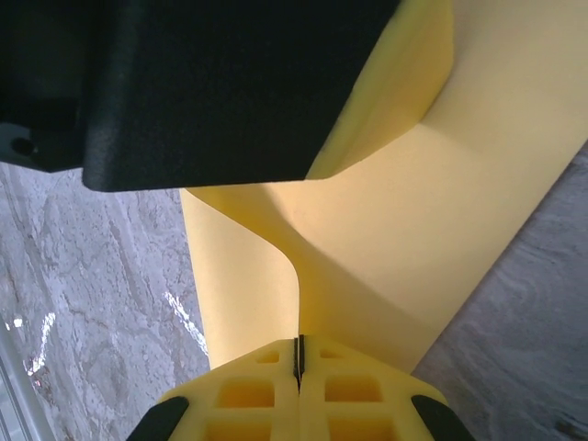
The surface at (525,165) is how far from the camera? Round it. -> About 7 centimeters.
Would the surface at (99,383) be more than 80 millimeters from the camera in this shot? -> Yes.
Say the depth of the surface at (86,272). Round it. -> About 18 centimeters.
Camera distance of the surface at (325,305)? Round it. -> About 10 centimeters.
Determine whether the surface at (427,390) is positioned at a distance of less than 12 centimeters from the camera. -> Yes.
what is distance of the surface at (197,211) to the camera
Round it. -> About 12 centimeters.
